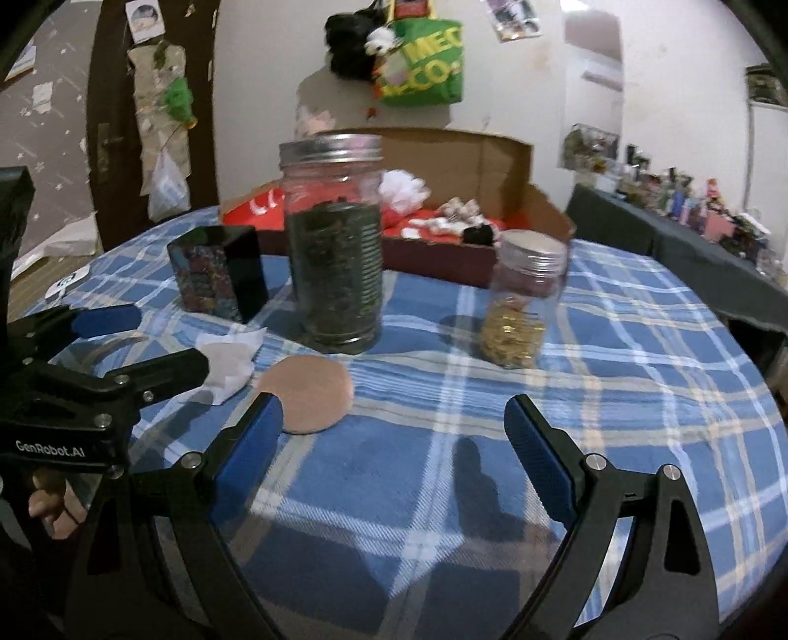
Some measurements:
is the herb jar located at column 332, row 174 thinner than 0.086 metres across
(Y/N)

Y

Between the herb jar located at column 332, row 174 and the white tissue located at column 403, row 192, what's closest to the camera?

The herb jar is closer to the camera.

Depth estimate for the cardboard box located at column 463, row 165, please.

43.1 centimetres or so.

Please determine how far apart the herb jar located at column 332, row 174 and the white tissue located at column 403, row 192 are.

They're about 28.8 centimetres apart.

